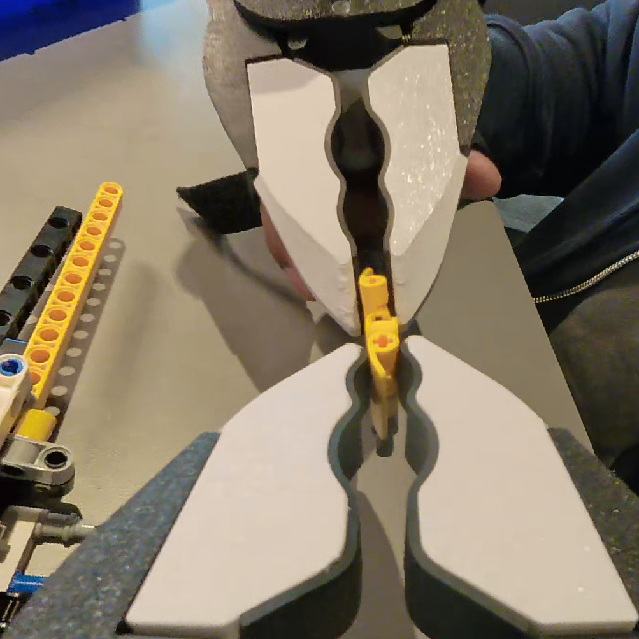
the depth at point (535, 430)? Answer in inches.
Approx. 3.5in.
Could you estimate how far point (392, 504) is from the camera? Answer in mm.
Approx. 181mm.
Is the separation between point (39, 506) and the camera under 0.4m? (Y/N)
Y.
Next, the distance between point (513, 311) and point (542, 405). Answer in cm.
Approx. 6.5cm.
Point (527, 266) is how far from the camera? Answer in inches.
Approx. 12.8in.
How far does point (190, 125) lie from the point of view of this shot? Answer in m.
Approx. 0.303m.
